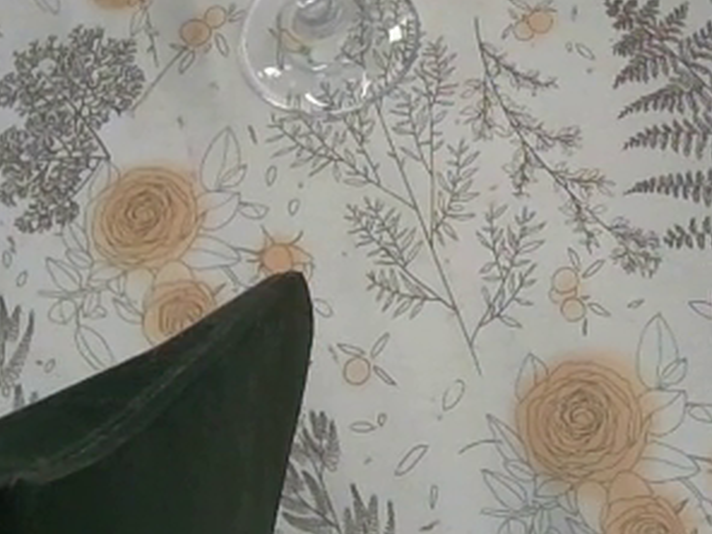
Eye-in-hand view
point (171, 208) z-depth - 35.8 cm
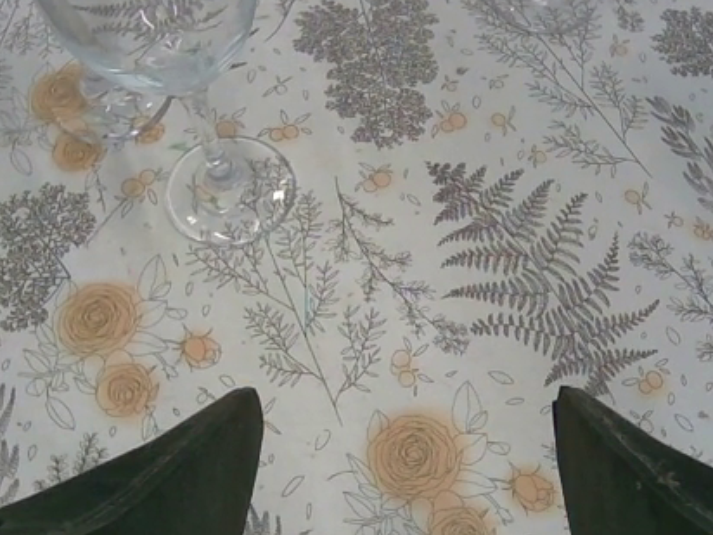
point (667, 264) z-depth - 35.0 cm
